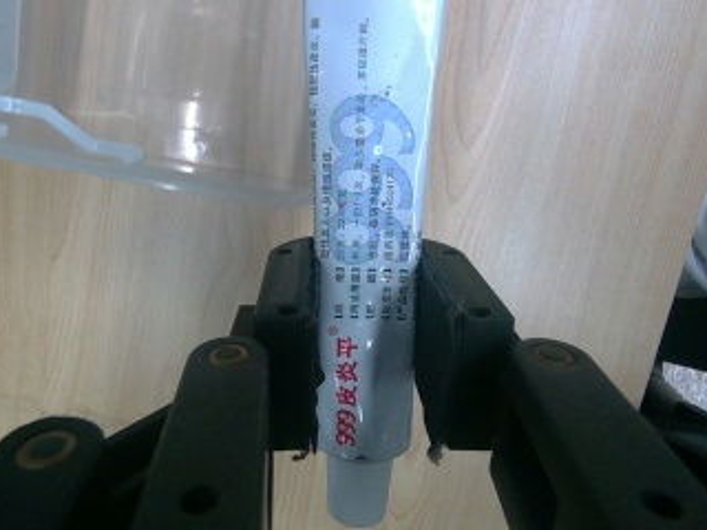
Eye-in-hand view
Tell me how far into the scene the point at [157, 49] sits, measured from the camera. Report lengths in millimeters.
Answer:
Looks like 258 millimeters.
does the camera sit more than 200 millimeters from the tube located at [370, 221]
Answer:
No.
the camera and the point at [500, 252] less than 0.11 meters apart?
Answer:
No.
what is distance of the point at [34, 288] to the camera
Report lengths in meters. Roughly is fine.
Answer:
Somewhere near 0.29 meters.
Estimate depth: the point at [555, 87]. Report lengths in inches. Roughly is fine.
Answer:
Estimated at 10 inches.
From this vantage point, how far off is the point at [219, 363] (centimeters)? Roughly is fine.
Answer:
Its depth is about 7 centimeters.
